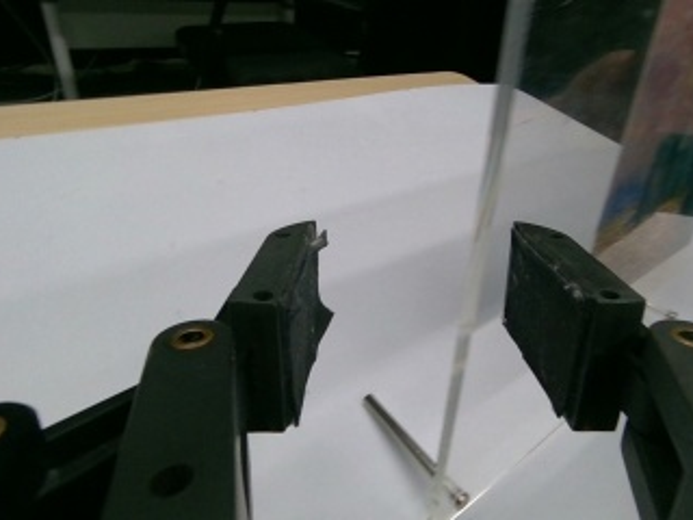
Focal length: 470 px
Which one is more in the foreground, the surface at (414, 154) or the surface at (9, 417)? The surface at (9, 417).
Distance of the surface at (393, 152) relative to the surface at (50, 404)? Estimated: 34.2 centimetres.
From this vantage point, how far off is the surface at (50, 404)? Depth: 22.7 centimetres.
